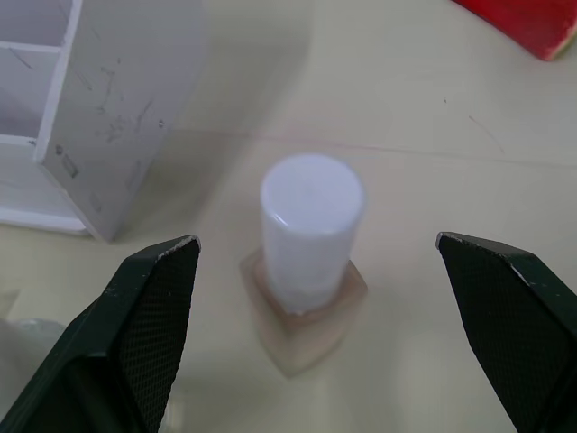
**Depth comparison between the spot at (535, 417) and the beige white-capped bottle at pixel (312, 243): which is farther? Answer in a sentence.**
Of the two, the spot at (535, 417) and the beige white-capped bottle at pixel (312, 243), the farther is the beige white-capped bottle at pixel (312, 243).

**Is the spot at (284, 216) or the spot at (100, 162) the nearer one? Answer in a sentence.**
Looking at the spot at (284, 216) and the spot at (100, 162), the camera sits closer to the spot at (284, 216).

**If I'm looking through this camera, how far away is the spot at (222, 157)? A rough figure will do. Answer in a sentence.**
The spot at (222, 157) appears at a camera distance of 25 centimetres.

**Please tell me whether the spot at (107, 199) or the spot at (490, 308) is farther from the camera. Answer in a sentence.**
Of the two, the spot at (107, 199) and the spot at (490, 308), the farther is the spot at (107, 199).

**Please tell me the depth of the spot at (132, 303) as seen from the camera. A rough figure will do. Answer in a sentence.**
The estimated depth of the spot at (132, 303) from the camera is 6 centimetres.

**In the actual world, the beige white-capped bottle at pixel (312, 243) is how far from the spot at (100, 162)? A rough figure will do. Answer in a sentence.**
The estimated distance from the spot at (100, 162) to the beige white-capped bottle at pixel (312, 243) is 14 centimetres.

